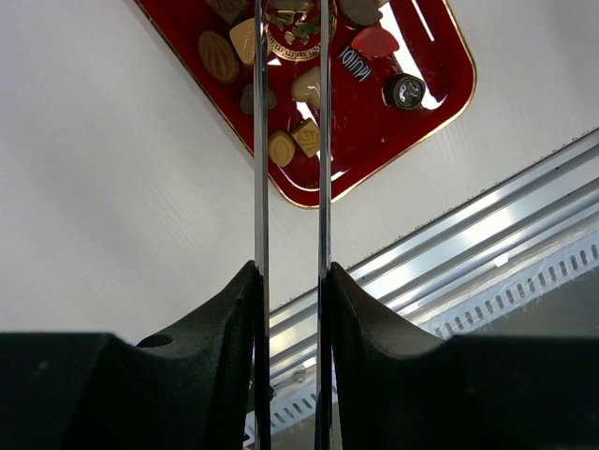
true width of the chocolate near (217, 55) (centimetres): 2.1
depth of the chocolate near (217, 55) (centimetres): 24.4
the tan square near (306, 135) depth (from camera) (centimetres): 26.7
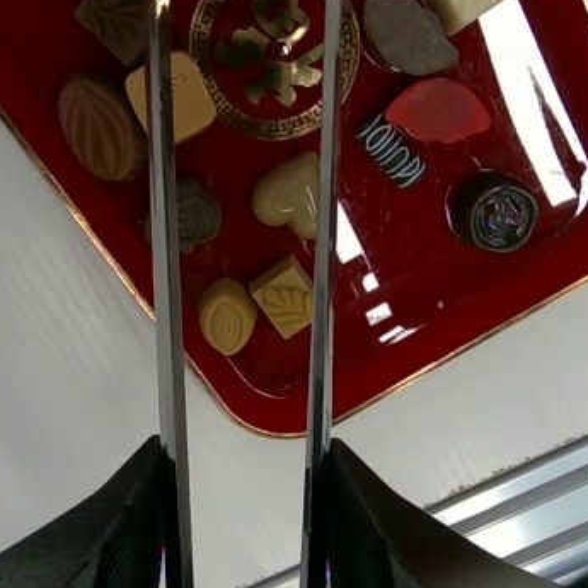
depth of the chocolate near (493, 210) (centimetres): 22.5
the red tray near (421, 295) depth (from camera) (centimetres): 25.1
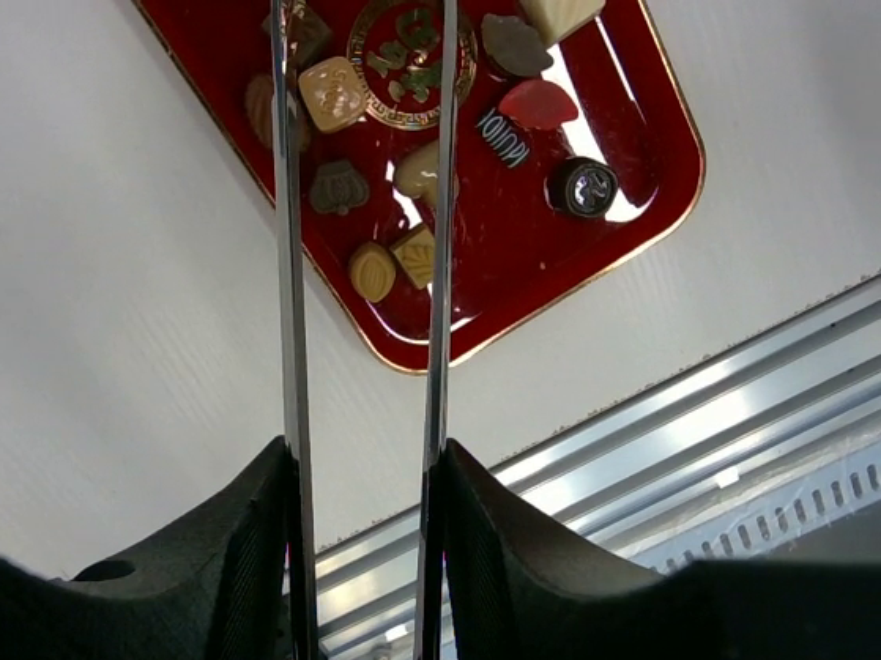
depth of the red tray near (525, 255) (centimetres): 28.9
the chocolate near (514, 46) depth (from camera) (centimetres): 24.7
